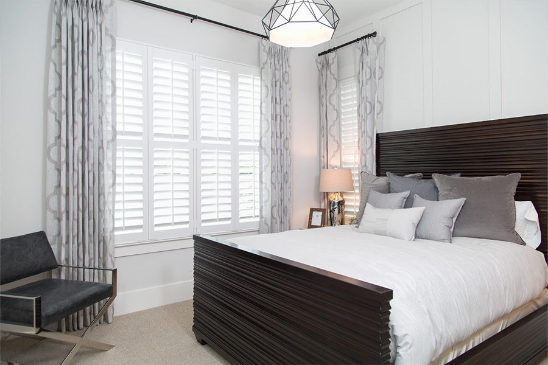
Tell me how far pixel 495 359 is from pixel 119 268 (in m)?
2.77

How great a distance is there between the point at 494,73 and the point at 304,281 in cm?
252

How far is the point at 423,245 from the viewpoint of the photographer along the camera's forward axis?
229cm

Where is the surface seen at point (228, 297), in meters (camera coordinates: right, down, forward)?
(-0.28, 0.70, 2.18)

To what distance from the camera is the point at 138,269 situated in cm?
317

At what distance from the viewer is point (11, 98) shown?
2582 millimetres

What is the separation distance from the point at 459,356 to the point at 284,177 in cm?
266

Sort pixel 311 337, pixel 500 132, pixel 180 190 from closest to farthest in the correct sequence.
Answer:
pixel 311 337, pixel 500 132, pixel 180 190

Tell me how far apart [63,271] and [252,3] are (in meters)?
3.04

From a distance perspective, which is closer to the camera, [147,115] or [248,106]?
[147,115]

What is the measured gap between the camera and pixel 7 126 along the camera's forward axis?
8.43ft

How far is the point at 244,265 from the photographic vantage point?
2.02m

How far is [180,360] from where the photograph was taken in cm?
225

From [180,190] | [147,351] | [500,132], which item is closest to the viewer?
[147,351]

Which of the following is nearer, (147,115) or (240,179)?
(147,115)

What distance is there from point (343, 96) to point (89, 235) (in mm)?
3049

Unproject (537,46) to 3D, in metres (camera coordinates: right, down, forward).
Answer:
(1.98, -1.02, 2.68)

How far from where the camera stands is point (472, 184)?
2652 mm

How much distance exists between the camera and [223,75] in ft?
12.0

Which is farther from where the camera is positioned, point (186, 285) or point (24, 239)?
point (186, 285)

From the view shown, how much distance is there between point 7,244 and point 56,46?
4.91ft

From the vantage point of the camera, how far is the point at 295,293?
164 cm

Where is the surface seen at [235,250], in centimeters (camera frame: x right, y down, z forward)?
(-22, 40, 210)
